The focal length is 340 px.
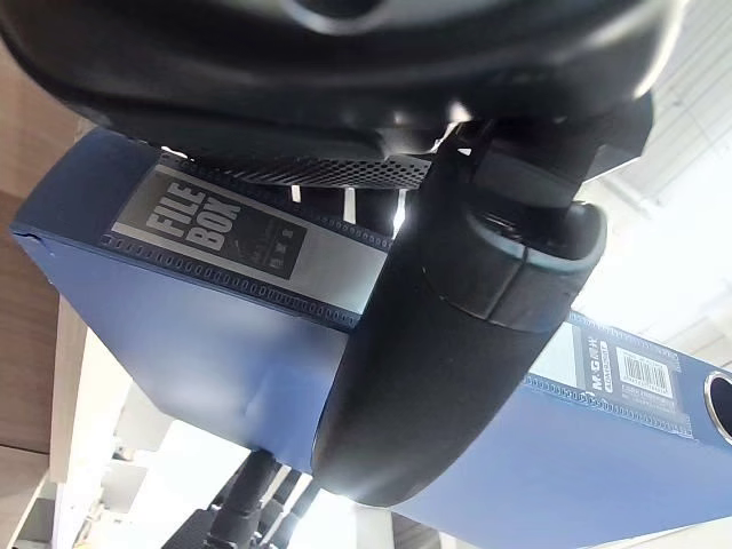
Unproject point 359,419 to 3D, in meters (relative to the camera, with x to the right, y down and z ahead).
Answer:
(-0.004, 0.023, 0.061)

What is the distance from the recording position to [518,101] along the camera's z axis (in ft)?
0.137

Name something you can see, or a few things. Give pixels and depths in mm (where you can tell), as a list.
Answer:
- grey label strip (219, 228): 83 mm
- brown wooden board (26, 367)
- blue folder (196, 343): 108 mm

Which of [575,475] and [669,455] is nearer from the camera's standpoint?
[669,455]

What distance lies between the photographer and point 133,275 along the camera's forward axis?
0.260 feet

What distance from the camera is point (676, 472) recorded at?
4.38 inches

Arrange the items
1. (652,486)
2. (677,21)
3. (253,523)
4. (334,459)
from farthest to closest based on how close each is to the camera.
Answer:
1. (253,523)
2. (652,486)
3. (334,459)
4. (677,21)

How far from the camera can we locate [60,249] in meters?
0.076

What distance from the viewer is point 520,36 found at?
0.115 ft

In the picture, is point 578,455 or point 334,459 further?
point 578,455

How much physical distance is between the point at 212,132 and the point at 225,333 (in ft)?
0.207

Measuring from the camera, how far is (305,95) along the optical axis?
0.136 ft

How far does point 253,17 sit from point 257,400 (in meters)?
0.142

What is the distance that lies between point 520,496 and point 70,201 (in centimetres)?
19.6

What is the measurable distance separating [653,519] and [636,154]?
0.175 metres

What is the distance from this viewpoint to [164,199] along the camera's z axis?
0.264ft

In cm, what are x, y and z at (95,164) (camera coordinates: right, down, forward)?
(-6.5, -2.9, 7.9)

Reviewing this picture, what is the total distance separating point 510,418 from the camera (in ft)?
0.330
